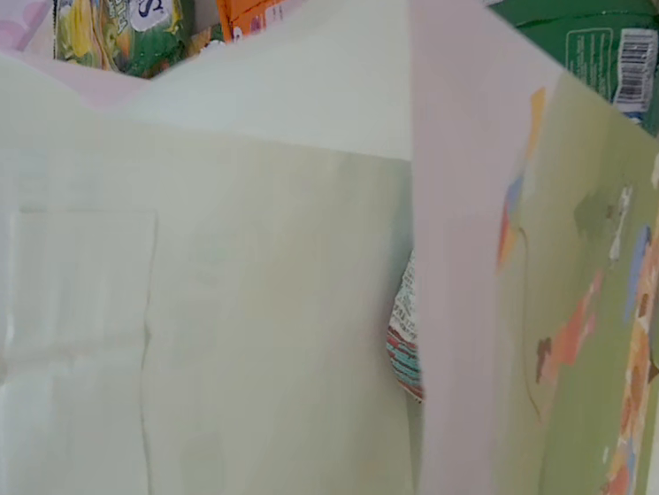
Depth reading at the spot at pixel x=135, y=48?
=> 46.3cm or so.
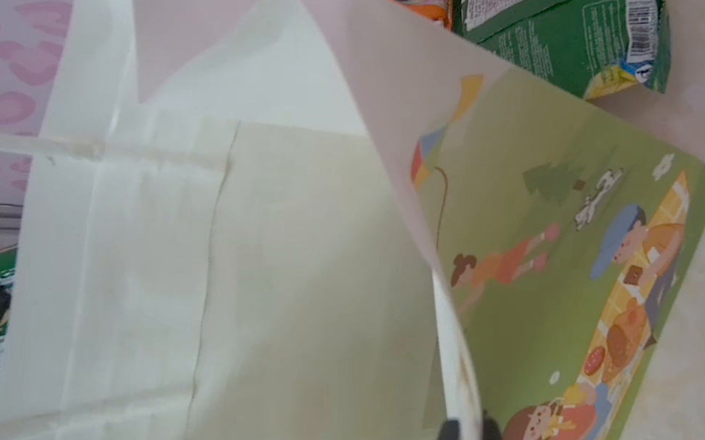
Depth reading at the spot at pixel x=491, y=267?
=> 13.7cm or so.
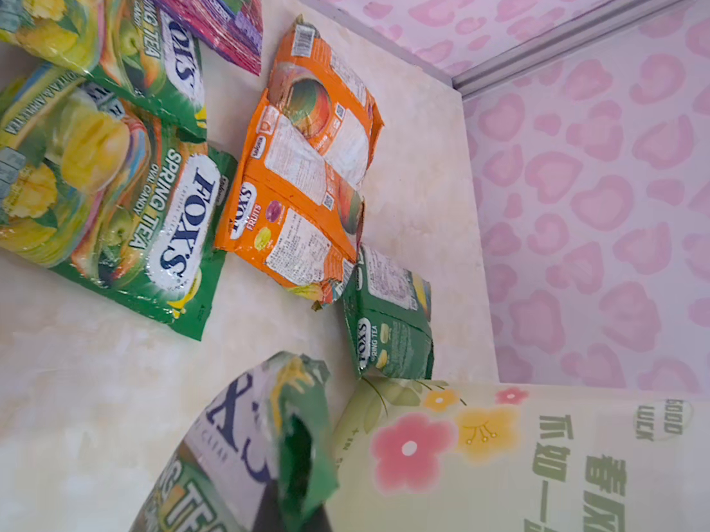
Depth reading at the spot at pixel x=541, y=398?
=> 31.8cm or so.
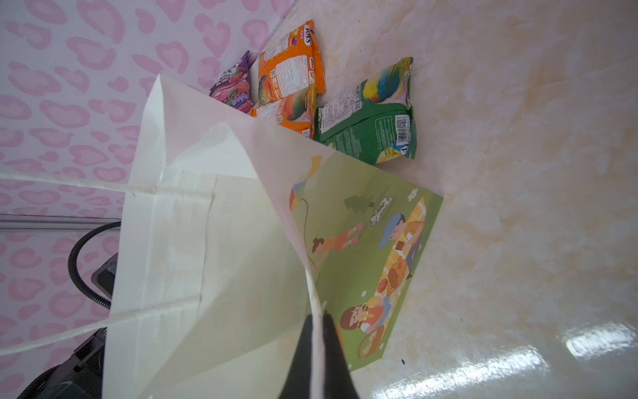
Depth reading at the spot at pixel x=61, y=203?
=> 65.9cm or so.
